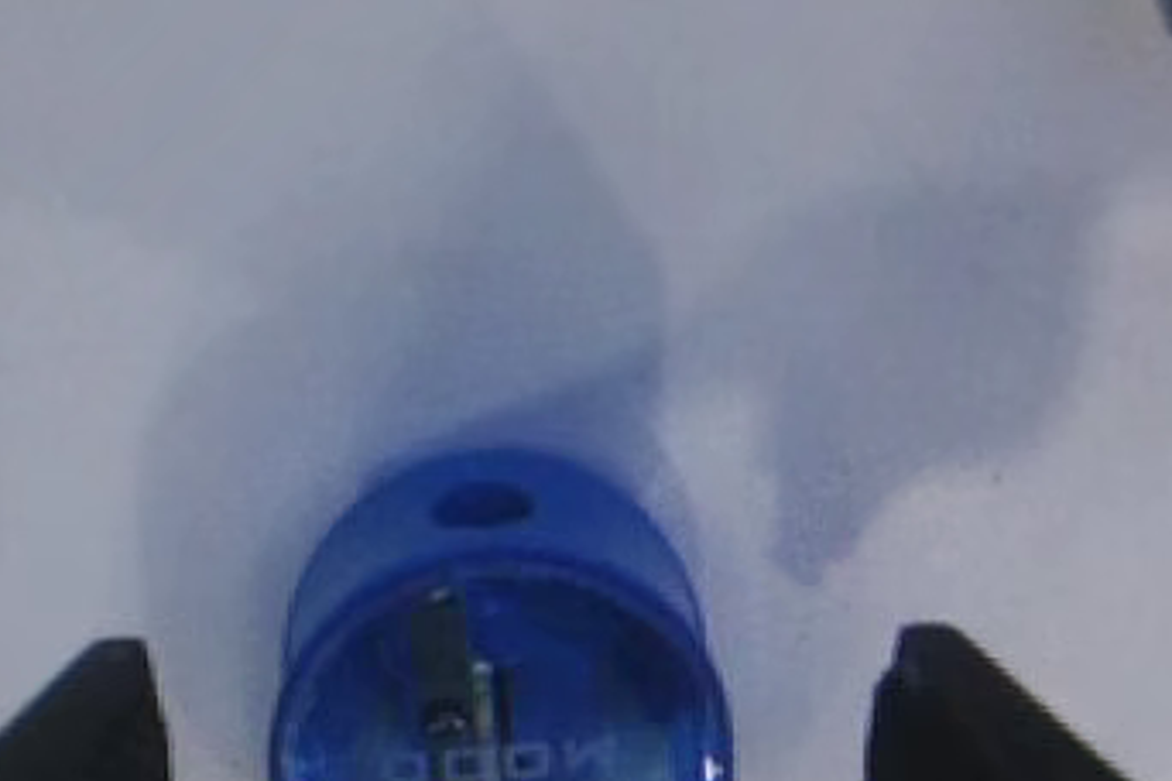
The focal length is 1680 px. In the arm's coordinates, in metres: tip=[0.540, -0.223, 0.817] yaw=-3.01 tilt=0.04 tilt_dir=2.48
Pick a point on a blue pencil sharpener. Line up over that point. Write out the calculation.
Blue pencil sharpener: at (498, 717)
Spot straight below the gripper: (508, 649)
Gap right in the image ≈ -0.001 m
Gap up in the image ≈ -0.006 m
Image right, in the arm's axes = (cos(yaw), sin(yaw)) = (cos(-3.01), sin(-3.01)) = (-0.991, -0.131)
Image up, in the arm's axes = (-sin(yaw), cos(yaw)) = (0.131, -0.991)
Move = gap right × image right + gap up × image up = -0.001 × (-0.991, -0.131) + (-0.006) × (0.131, -0.991) = (0.000, 0.006) m
Goal = tip + move = (0.540, -0.223) + (0.000, 0.006) = (0.540, -0.217) m
Length of the move = √(0.000² + 0.006²) = 0.006 m
Already lined up (within 0.02 m)? 0.006 < 0.02, so yes
